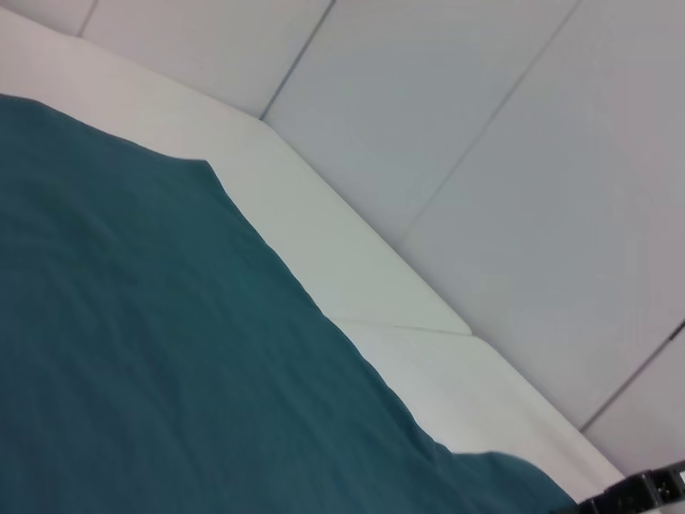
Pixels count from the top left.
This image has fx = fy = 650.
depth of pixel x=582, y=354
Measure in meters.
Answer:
0.848
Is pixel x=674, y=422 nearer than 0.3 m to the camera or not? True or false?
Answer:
False.
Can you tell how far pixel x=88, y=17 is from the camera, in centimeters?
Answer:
87.7
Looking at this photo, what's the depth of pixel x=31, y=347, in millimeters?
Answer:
348
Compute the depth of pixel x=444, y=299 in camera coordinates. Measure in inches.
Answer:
38.1
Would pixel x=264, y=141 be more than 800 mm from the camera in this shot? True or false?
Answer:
True.
